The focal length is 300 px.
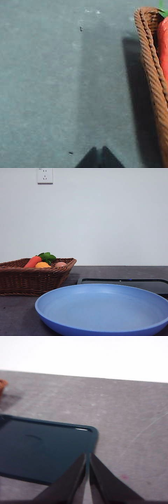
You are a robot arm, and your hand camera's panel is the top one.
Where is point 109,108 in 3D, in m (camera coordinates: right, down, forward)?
(0.028, 0.028, 0.336)

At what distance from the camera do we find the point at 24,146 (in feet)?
0.888

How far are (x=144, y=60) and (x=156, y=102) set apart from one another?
7.3 centimetres

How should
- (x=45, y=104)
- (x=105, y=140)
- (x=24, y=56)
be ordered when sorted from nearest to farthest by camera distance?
(x=105, y=140) < (x=45, y=104) < (x=24, y=56)

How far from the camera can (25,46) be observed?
40.3 cm

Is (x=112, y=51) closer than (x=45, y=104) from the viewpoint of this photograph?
No

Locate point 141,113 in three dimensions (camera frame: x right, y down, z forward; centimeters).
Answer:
(6.5, 3.3, 34.1)

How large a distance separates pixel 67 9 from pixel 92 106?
0.819ft

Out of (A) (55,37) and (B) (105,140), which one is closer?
(B) (105,140)

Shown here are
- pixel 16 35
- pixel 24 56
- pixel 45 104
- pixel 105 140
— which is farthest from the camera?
pixel 16 35

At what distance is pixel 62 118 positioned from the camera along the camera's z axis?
0.308 meters

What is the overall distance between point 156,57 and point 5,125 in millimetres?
166

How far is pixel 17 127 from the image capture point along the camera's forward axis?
28.7 cm

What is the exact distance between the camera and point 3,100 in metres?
0.313

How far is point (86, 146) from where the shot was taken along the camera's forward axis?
0.934 ft

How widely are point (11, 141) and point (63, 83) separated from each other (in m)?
0.106

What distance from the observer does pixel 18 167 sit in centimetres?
25.3

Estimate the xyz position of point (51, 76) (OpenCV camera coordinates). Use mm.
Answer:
(-38, -9, 361)

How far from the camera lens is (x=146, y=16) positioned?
0.424m

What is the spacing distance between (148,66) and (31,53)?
0.523 feet

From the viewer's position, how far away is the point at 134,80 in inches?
15.38

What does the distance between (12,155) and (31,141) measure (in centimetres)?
2.2

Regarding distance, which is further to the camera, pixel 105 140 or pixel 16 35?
pixel 16 35
